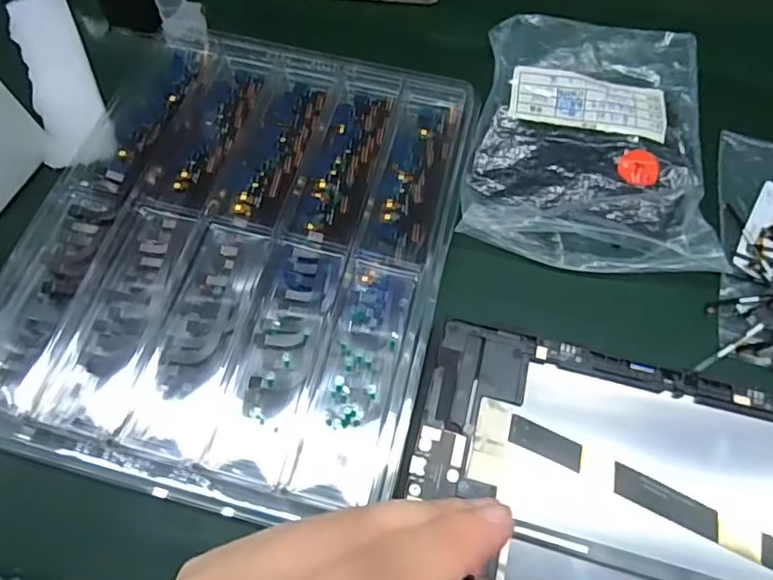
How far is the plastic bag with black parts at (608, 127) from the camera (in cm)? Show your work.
Endpoints: (456, 229), (715, 231)
Actual size ≈ 16.1 cm
Apparent size = √((715 − 456)² + (231 − 229)²) = 259 px
Focal length ≈ 550 px
Depth = focal length × actual size ÷ apparent size = 550 × 16.1 ÷ 259 = 34.2 cm
